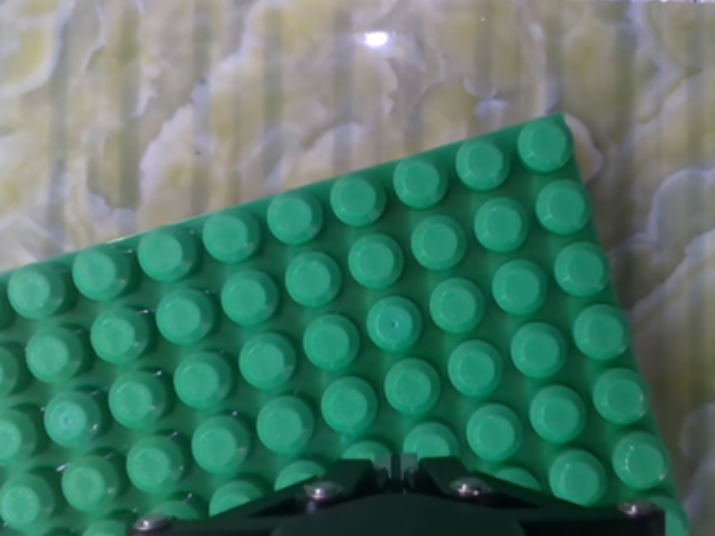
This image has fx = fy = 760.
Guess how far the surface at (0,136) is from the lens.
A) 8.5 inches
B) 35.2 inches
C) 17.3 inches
C)
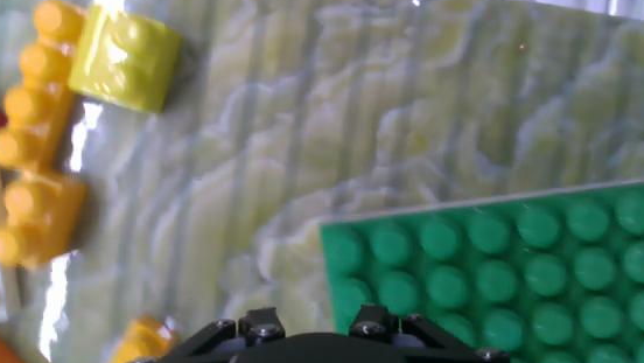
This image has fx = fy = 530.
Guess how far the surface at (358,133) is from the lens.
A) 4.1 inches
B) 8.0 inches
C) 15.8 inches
C)
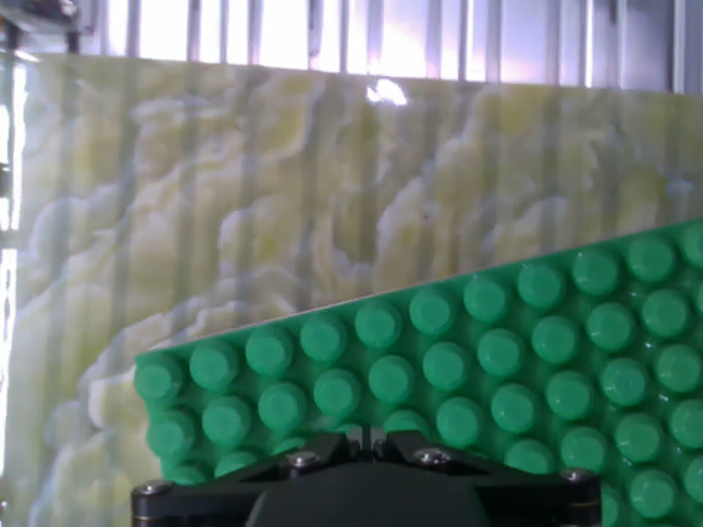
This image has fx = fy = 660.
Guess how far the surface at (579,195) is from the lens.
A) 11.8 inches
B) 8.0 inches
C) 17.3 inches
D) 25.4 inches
C)
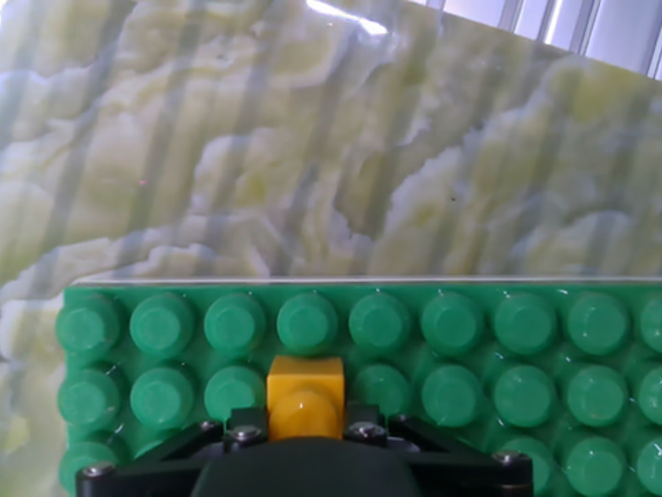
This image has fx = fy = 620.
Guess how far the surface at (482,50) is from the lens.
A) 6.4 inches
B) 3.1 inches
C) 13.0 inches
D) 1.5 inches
C)
